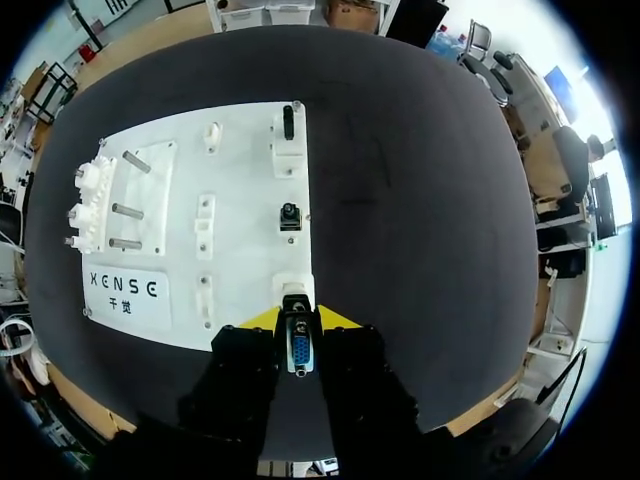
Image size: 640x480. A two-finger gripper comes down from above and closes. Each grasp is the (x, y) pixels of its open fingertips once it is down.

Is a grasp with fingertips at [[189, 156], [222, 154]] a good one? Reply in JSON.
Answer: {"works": false, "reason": "misses"}

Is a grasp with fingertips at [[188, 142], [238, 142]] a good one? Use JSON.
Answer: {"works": true}

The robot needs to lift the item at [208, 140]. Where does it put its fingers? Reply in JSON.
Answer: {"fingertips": [[198, 139], [229, 136]]}

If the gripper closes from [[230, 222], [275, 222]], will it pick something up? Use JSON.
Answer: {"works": false, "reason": "finger_hits_object"}

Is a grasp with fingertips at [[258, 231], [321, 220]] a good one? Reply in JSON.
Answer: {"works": true}

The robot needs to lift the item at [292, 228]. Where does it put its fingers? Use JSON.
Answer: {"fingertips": [[267, 222], [314, 221]]}

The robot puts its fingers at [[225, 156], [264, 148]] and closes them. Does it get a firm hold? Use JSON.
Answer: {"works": false, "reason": "misses"}

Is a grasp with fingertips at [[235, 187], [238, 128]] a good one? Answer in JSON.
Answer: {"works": false, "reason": "misses"}

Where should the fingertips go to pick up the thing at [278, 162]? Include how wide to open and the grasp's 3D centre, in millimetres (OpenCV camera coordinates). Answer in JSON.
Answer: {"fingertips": [[262, 137], [314, 137]], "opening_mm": 44, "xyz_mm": [-17, -82, 167]}

